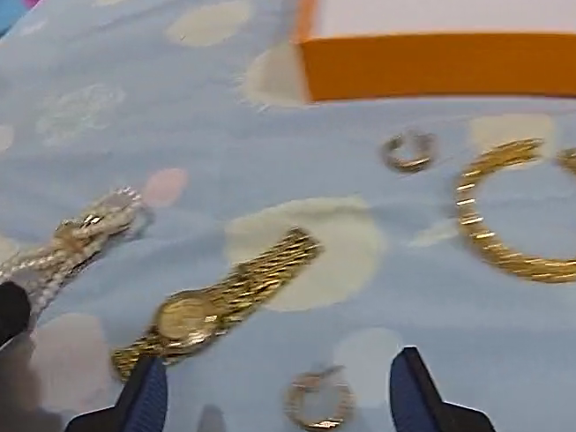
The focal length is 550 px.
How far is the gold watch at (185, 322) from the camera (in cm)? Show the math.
Actual size ≈ 7.9 cm
Endpoints: (115, 366), (317, 242)
Size in the image = √((317 − 115)² + (366 − 242)²) = 237 px
Depth = focal length × actual size / size in the image = 550 × 7.9 / 237 = 18.3 cm
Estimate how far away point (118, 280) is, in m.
0.19
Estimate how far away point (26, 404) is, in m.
0.17
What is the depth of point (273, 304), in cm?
17.4
